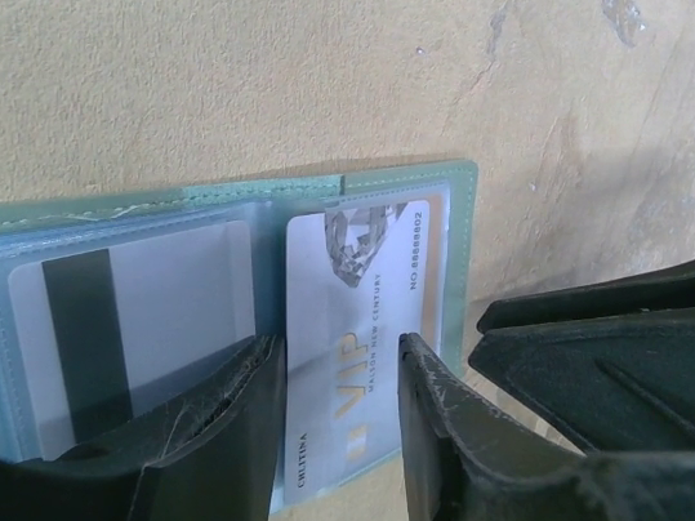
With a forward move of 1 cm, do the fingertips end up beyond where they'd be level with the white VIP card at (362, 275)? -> No.
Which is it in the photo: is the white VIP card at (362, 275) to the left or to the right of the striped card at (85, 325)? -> right
